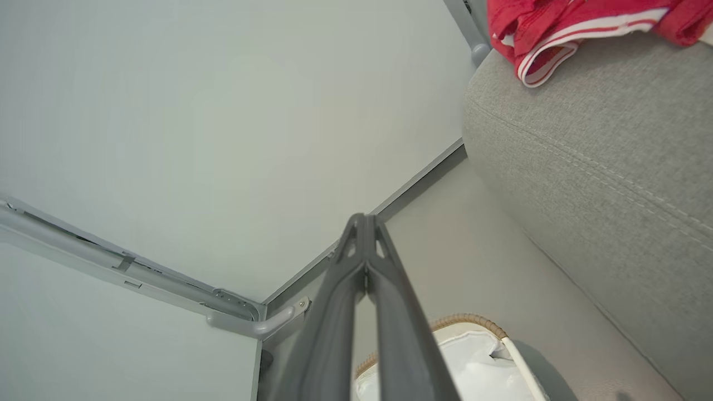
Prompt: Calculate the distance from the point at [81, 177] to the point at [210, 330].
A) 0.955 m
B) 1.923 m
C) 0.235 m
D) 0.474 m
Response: D) 0.474 m

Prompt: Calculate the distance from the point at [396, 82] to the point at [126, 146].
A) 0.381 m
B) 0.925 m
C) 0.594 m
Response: C) 0.594 m

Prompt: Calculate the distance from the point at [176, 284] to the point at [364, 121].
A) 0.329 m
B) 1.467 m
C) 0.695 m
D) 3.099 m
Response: C) 0.695 m

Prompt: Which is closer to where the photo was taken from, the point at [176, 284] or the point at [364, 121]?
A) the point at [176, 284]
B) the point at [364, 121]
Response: B) the point at [364, 121]

